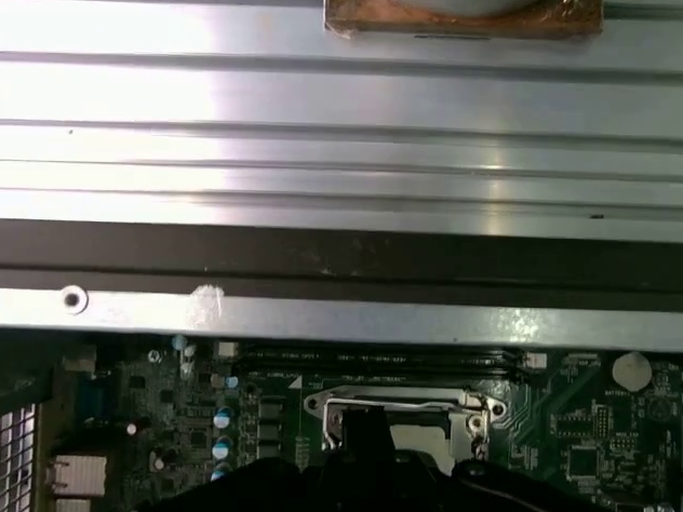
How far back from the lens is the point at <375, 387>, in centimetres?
about 22 cm
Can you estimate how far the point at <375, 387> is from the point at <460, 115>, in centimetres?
about 16 cm
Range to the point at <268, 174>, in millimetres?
about 249 mm
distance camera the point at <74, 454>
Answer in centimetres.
about 19 cm
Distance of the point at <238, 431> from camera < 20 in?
yes
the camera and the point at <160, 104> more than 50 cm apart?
no
